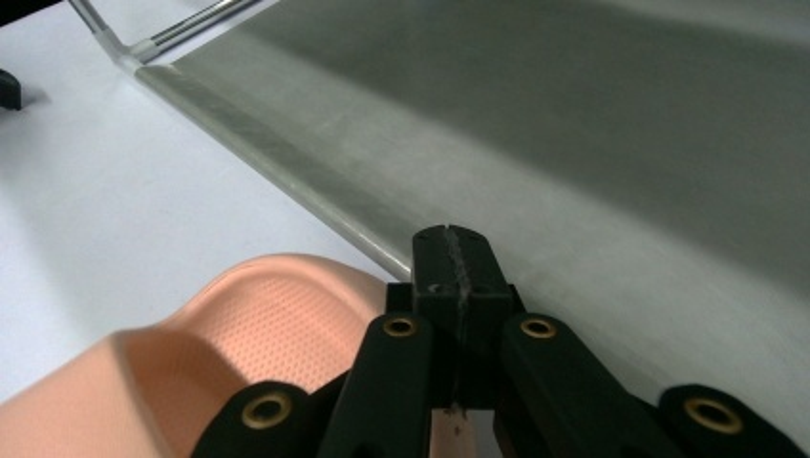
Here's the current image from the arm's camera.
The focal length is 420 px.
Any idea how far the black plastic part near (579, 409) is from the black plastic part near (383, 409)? 0.031 meters
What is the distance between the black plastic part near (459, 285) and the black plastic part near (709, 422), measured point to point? 0.052 meters
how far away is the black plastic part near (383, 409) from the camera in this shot 0.066 meters
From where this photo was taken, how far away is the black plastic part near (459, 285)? 0.100 meters
